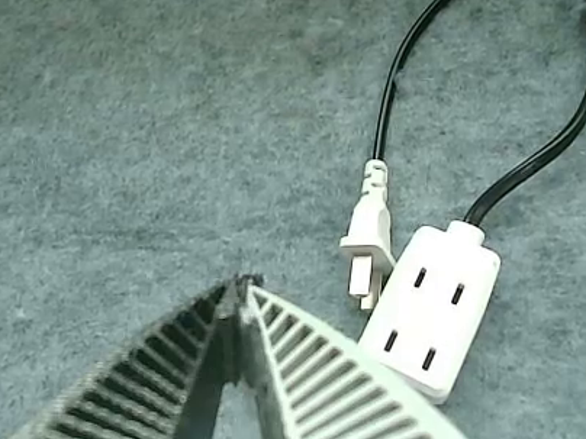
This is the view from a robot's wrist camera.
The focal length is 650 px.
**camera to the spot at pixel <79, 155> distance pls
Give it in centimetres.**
27.2 centimetres

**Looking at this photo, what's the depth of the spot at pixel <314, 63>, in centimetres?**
26.3 centimetres

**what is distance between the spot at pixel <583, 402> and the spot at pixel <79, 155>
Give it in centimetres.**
20.6 centimetres

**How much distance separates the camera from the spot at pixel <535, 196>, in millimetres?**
225 millimetres

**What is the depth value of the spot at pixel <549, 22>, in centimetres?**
24.7 centimetres

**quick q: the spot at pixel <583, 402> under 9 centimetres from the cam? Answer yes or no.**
no

